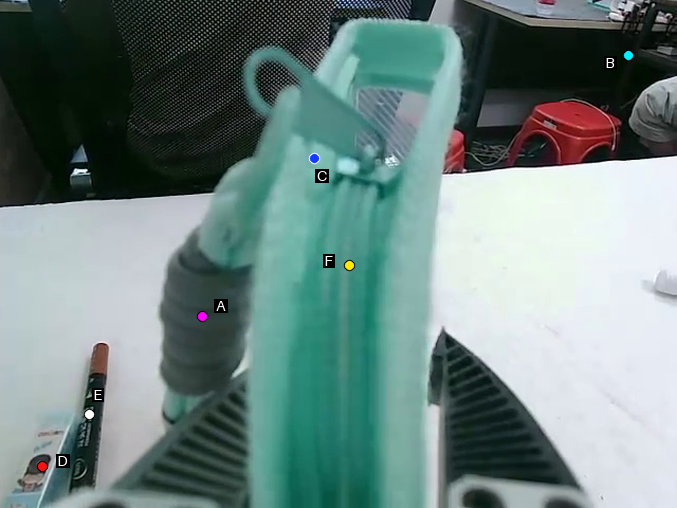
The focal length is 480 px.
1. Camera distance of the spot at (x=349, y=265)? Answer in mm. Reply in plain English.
125 mm from the camera.
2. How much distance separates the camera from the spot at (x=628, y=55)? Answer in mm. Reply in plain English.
1794 mm from the camera.
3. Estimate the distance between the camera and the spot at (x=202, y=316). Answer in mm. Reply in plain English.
About 170 mm from the camera.
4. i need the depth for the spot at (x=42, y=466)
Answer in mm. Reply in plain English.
Estimated at 231 mm.
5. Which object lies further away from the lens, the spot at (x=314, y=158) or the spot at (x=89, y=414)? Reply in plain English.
Looks like the spot at (x=89, y=414).
